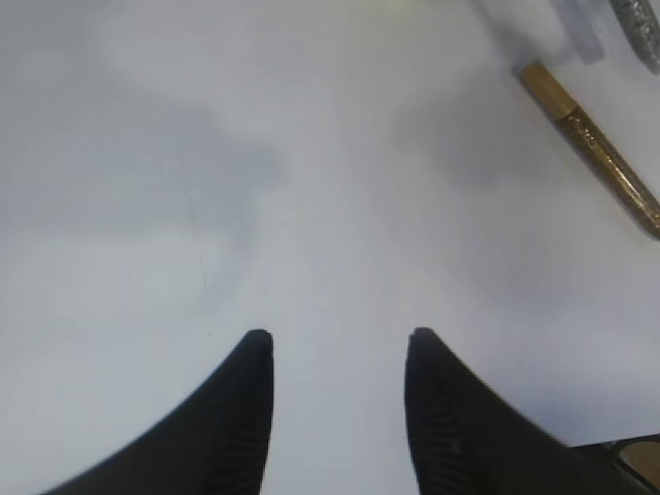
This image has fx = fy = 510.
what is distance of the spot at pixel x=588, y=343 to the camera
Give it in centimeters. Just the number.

28.0

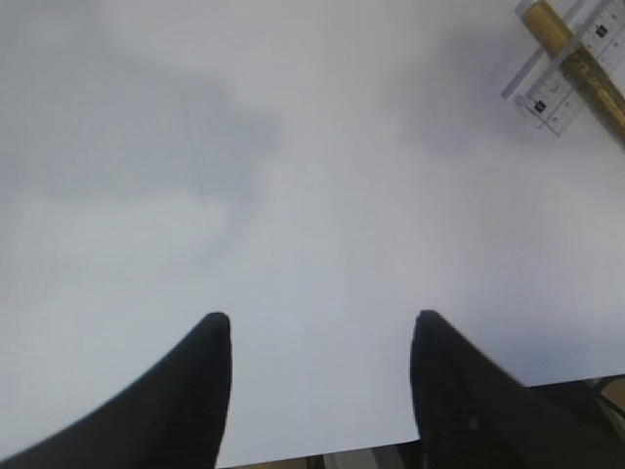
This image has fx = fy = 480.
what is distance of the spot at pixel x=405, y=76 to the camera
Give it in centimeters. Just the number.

26.4

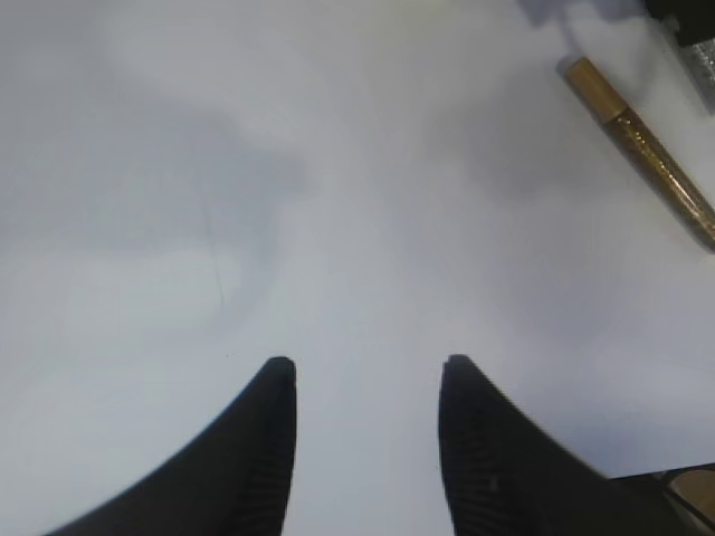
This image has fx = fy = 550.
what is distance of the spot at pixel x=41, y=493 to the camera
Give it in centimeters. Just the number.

25.7

